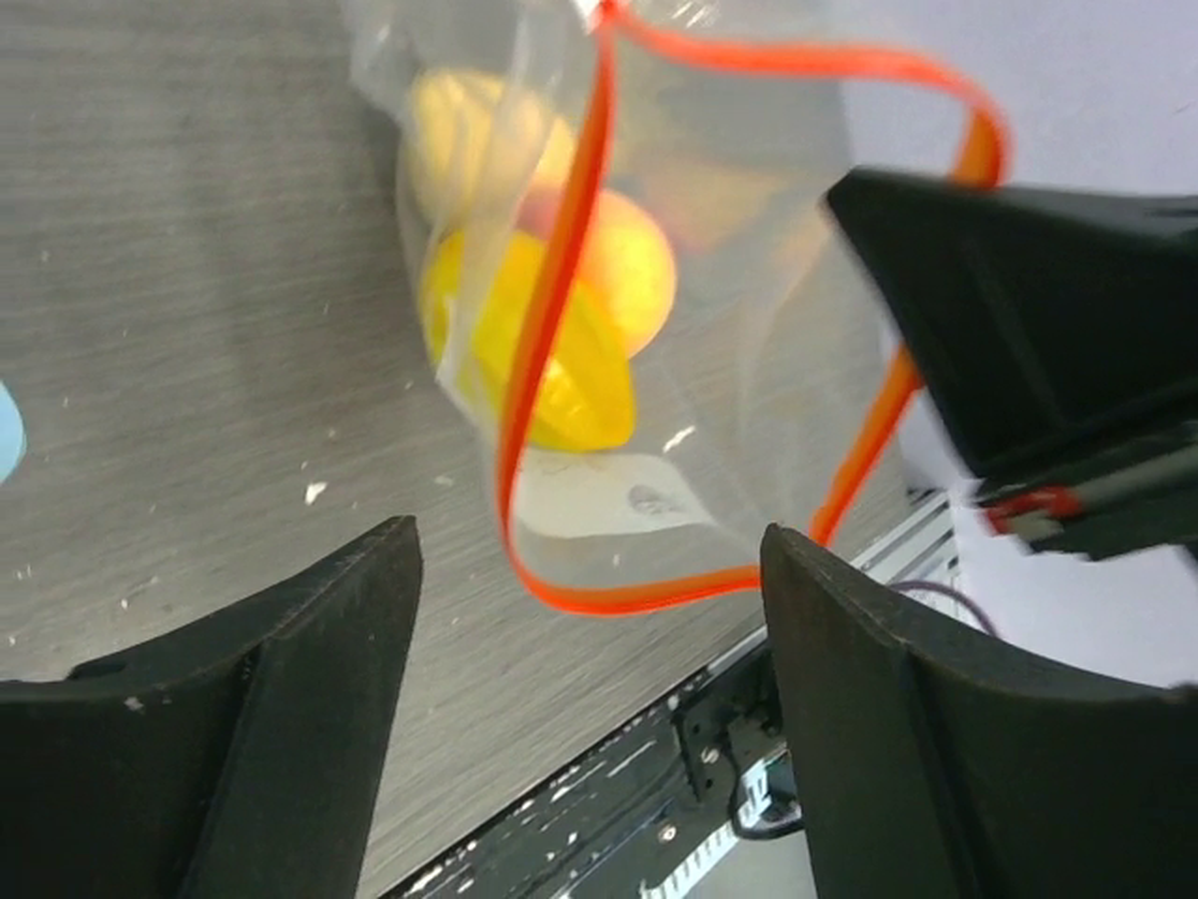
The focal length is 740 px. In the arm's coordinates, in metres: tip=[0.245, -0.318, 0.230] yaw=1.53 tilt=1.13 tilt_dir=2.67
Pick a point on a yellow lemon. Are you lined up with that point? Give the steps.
Yellow lemon: pixel (584, 411)
Spot straight below the gripper: (258, 521)
Offset right in the picture ≈ 0.075 m
Offset up in the picture ≈ 0.042 m
Picture right, in the arm's axes = (cos(yaw), sin(yaw)) = (cos(1.53), sin(1.53)) = (0.041, 0.999)
Picture up, in the arm's axes = (-sin(yaw), cos(yaw)) = (-0.999, 0.041)
Move = offset right × picture right + offset up × picture up = 0.075 × (0.041, 0.999) + 0.042 × (-0.999, 0.041) = (-0.039, 0.077) m
Target = tip + move = (0.245, -0.318) + (-0.039, 0.077) = (0.206, -0.241) m
Distance to move = √((-0.039)² + 0.077²) = 0.086 m
Lined up (within 0.02 m)? 0.086 ≥ 0.02, so no
